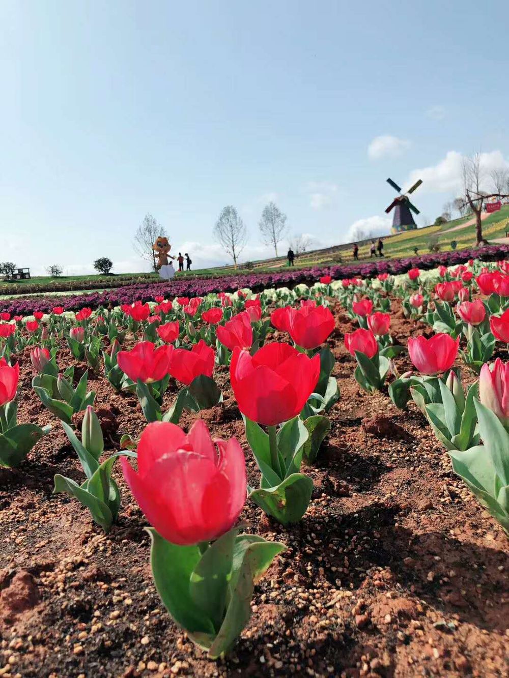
How far is the green tulip leaf @ x=178, y=586 away from the flower stem @ x=274, y=450?
Answer: 14.3 cm
What distance is the green tulip leaf @ x=178, y=586 from the camera at?
Answer: 33.7 cm
is the flower stem @ x=274, y=450 more distant from the lens than pixel x=188, y=475
Answer: yes
I'd like the distance from the camera to the red tulip @ x=188, y=481.
Answer: 29.9 cm
distance camera the tulip bud @ x=92, y=433
Answer: 52.5 cm
Tell me how far into the scene pixel x=55, y=581 sits, measured from the camera.
Answer: 43.0 cm
